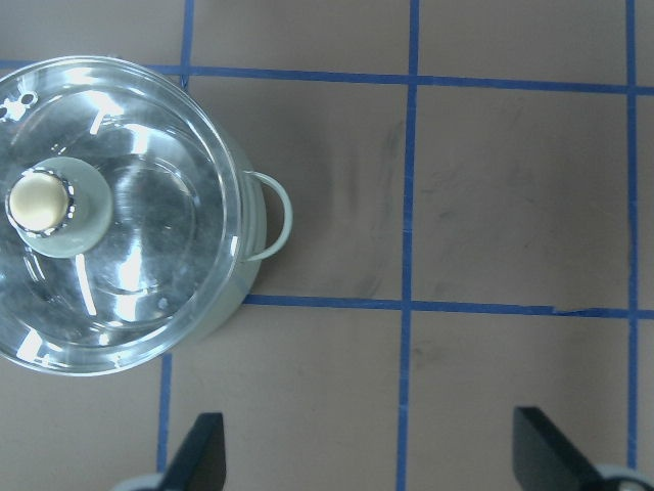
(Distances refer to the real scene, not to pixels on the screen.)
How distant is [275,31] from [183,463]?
18.82 inches

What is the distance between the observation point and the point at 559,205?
496mm

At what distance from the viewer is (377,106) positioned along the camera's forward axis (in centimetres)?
50.0

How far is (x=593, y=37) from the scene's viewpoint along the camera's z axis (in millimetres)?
507

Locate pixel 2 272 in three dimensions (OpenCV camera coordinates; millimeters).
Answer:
(-268, 25, 380)

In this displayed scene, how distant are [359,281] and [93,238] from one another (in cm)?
25.7

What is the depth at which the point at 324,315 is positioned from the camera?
48.9 cm

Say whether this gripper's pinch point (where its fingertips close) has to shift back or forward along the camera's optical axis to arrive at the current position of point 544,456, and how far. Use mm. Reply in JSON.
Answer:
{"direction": "back", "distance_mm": 36}

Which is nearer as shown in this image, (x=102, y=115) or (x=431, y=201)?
(x=102, y=115)

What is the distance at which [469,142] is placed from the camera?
0.499 metres

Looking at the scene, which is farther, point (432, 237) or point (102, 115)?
point (432, 237)

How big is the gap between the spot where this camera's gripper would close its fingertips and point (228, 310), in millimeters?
287

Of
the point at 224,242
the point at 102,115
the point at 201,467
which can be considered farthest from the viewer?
the point at 102,115

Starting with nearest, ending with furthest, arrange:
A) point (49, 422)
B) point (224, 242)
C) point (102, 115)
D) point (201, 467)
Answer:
point (201, 467) → point (224, 242) → point (102, 115) → point (49, 422)

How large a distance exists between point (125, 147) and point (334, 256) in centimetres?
22.2

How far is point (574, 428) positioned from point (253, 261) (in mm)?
371

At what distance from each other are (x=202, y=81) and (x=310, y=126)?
123 millimetres

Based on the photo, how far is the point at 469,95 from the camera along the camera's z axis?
0.501 meters

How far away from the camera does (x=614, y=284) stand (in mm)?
493

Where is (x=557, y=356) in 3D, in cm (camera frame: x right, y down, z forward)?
(23.2, 11.8, 48.8)

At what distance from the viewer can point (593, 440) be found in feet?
1.589

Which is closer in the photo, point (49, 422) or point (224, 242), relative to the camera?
point (224, 242)

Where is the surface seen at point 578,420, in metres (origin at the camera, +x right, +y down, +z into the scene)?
(0.253, 0.184, 0.485)

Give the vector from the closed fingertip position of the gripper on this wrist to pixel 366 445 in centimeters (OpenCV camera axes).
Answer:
(2.3, 14.7, 32.3)

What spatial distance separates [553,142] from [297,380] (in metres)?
0.366

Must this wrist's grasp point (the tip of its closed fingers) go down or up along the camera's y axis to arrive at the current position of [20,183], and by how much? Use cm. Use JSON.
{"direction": "up", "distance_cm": 9.8}

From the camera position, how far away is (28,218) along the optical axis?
301 millimetres
